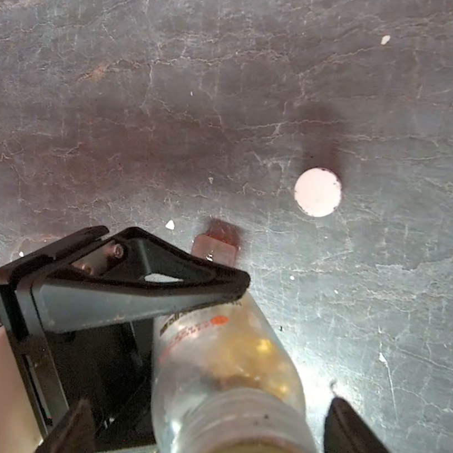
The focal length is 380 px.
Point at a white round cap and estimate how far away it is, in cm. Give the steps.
Pixel: (318, 191)
Opposite edges: (293, 192), (341, 192)
Apparent span = 341 - 293 = 48 px
Actual span ≈ 3.1 cm
Depth = focal length × actual span / apparent span = 380 × 3.1 / 48 = 24.5 cm
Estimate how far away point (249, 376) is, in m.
0.108
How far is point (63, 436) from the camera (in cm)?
8.0
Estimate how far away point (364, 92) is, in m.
0.314
